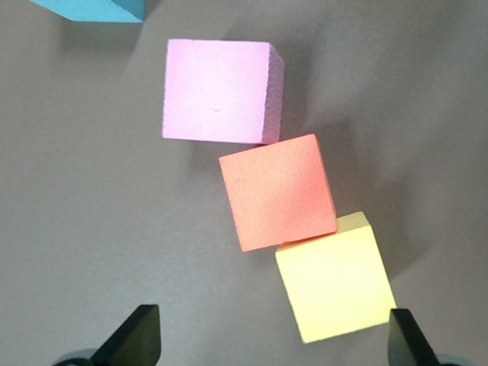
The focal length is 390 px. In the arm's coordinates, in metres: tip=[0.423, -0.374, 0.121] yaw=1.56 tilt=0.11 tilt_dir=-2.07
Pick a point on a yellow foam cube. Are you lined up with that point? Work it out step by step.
Yellow foam cube: at (334, 278)
Where the gripper would land: (294, 277)
Gap right in the image ≈ 0.024 m
Gap up in the image ≈ -0.001 m
Image right, in the arm's axes = (cos(yaw), sin(yaw)) = (cos(1.56), sin(1.56)) = (0.011, 1.000)
Image up, in the arm's axes = (-sin(yaw), cos(yaw)) = (-1.000, 0.011)
Move = gap right × image right + gap up × image up = 0.024 × (0.011, 1.000) + (-0.001) × (-1.000, 0.011) = (0.001, 0.024) m
Goal = tip + move = (0.423, -0.374) + (0.001, 0.024) = (0.424, -0.350) m
Distance to move = √(0.001² + 0.024²) = 0.024 m
Lined up (within 0.02 m)? 0.024 ≥ 0.02, so no
